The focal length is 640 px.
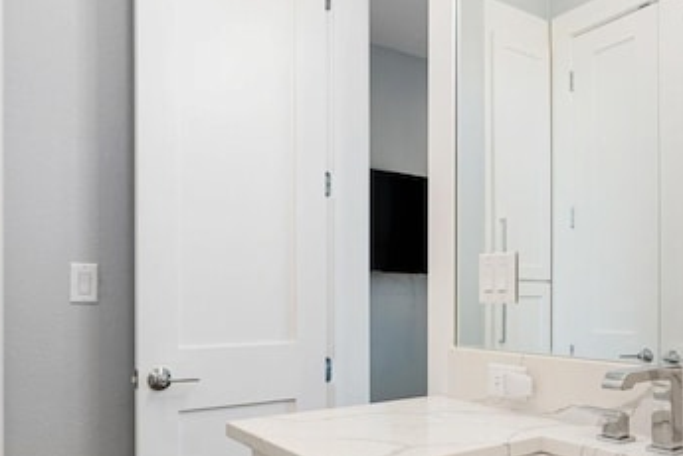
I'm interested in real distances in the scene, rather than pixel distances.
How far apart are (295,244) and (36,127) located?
2.55 feet

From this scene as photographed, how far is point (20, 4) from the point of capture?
1.93 meters

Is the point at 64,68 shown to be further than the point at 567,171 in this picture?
Yes

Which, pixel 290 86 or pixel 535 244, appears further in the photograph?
pixel 290 86

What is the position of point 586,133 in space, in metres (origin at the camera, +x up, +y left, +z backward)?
(0.20, -0.52, -1.34)

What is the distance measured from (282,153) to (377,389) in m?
2.16

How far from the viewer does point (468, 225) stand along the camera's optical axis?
5.22 ft

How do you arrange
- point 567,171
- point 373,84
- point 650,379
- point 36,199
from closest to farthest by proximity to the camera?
point 650,379
point 567,171
point 36,199
point 373,84

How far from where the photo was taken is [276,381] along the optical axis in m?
2.02

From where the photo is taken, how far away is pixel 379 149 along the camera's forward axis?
4.09 m

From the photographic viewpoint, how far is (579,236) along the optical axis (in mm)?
1323

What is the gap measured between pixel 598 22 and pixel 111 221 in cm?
144

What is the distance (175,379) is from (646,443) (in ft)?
4.26

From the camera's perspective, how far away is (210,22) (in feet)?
6.68

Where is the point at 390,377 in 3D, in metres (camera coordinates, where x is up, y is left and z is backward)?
(-0.94, -0.32, -3.93)

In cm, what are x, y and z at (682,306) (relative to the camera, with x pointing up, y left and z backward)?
(-14, -62, -110)

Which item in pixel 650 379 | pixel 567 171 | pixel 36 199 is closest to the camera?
pixel 650 379

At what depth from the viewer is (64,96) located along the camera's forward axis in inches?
77.8

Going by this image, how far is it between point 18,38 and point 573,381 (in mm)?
1692

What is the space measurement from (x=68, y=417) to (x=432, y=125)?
1305mm

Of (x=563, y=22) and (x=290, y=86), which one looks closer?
(x=563, y=22)

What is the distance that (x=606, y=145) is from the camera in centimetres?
129

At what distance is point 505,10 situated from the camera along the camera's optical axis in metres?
1.58
